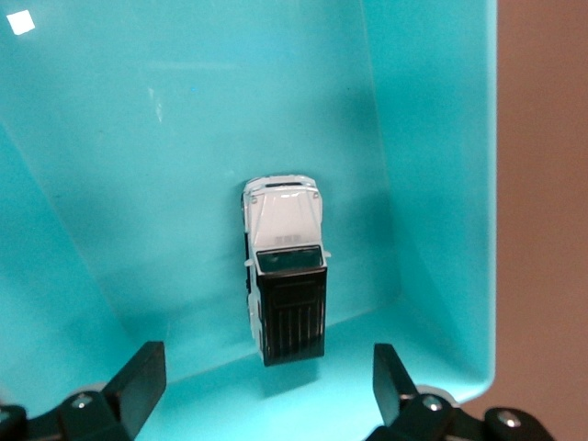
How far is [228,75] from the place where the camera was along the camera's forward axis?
21.3 centimetres

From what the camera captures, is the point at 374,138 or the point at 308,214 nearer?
the point at 308,214

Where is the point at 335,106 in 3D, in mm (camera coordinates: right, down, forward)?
(26, -77, 235)

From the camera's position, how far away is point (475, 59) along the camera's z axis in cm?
15.7

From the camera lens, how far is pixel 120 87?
7.92 inches

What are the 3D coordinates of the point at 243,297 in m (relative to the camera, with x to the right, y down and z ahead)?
(-0.040, 0.057, 0.270)

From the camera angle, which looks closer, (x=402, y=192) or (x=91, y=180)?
(x=91, y=180)

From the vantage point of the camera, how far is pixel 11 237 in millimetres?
177

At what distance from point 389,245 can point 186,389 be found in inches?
7.73

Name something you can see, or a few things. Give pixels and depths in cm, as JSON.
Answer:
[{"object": "white jeep toy", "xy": [283, 276], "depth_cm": 21.5}]

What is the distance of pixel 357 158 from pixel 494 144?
98 millimetres

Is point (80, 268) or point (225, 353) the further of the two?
point (225, 353)

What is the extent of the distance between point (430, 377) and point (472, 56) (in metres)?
0.205

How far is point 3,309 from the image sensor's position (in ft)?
0.524

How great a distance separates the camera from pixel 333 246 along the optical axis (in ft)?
0.896

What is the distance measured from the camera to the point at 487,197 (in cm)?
18.0

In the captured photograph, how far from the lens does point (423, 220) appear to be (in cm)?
23.8

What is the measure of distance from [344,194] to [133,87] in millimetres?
151
